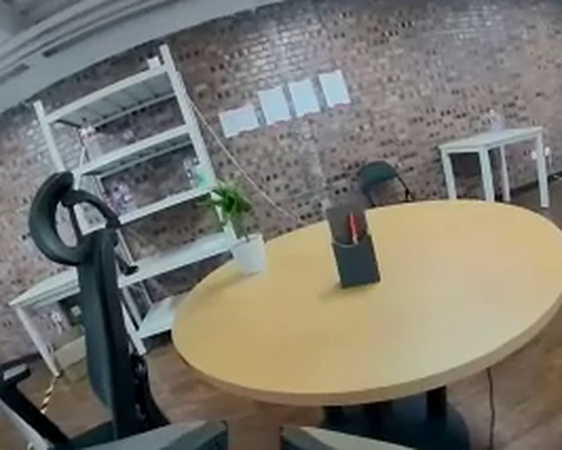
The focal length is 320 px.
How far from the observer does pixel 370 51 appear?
2.734 meters

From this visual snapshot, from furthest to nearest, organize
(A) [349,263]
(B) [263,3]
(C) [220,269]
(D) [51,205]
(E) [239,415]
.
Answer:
1. (B) [263,3]
2. (E) [239,415]
3. (C) [220,269]
4. (A) [349,263]
5. (D) [51,205]

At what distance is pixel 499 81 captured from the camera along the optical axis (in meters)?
2.992

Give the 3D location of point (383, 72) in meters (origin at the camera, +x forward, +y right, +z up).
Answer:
(2.775, 0.931, 1.396)

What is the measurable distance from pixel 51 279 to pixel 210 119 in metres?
1.967

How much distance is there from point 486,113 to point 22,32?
13.646ft

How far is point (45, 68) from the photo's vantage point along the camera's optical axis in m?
2.268

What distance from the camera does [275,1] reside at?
8.300 feet

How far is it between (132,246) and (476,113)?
357.2cm

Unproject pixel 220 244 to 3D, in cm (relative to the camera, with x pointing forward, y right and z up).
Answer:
(222.1, -42.6, -13.0)

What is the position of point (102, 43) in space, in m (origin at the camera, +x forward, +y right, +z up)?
(2.333, -1.466, 1.583)

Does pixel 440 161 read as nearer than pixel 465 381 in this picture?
No

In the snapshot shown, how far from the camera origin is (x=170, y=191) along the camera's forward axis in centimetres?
261.5

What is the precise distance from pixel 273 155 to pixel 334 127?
58.9 centimetres

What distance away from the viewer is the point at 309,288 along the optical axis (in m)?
0.700

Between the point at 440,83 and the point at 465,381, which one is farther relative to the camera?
the point at 440,83

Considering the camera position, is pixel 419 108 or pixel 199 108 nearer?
pixel 199 108

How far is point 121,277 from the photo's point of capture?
212.5 cm

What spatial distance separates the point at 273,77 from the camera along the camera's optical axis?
262.9cm

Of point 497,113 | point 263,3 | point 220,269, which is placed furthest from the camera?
point 497,113

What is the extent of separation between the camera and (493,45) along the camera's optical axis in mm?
2937

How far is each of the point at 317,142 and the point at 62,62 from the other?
2322 mm

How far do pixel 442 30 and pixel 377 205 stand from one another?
192.5 cm
